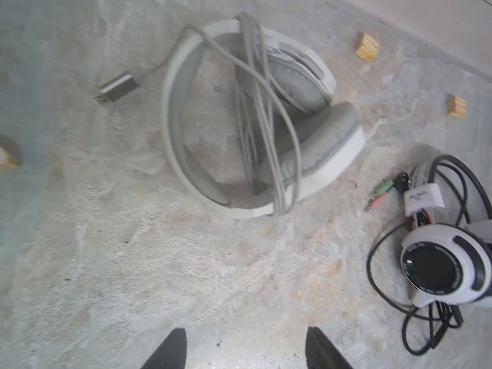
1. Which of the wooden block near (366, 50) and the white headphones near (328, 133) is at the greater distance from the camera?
wooden block
